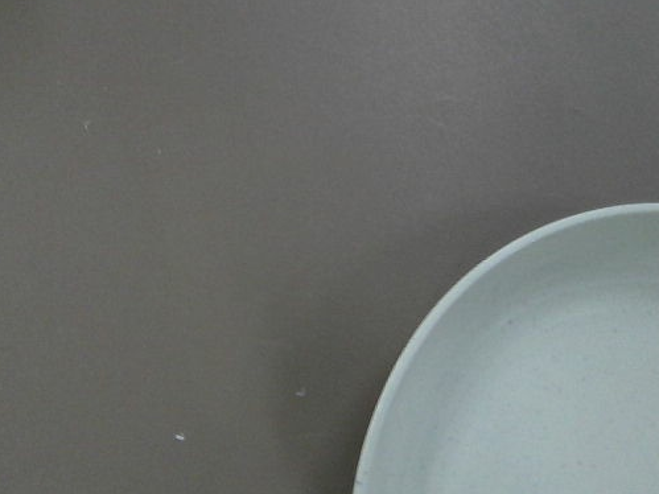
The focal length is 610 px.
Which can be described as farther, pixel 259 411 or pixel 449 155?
pixel 449 155

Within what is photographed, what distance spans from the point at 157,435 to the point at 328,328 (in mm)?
58

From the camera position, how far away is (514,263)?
17.9 cm

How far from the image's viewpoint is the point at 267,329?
186 millimetres

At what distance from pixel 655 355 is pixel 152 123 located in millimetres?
176

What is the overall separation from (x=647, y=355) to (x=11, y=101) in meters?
0.215

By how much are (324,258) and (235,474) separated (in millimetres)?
69

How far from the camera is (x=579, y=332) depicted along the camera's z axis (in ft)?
0.640

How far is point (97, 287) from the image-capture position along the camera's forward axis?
180 millimetres

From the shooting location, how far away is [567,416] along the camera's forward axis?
0.191 m

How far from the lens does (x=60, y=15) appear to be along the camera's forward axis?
0.641 feet

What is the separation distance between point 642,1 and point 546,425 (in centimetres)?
16.3

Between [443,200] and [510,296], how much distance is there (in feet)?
0.130

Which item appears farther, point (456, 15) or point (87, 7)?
point (456, 15)

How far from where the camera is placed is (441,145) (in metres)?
0.208

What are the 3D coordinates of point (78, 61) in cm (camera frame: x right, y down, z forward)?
(-8.0, -5.9, 19.3)

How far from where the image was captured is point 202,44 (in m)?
0.201

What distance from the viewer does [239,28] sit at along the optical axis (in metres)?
0.205

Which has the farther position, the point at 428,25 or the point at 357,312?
the point at 428,25

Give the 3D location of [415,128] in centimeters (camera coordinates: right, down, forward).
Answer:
(2.9, -4.0, 20.8)

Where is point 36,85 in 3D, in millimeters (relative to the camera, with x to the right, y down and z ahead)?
(-92, -51, 189)
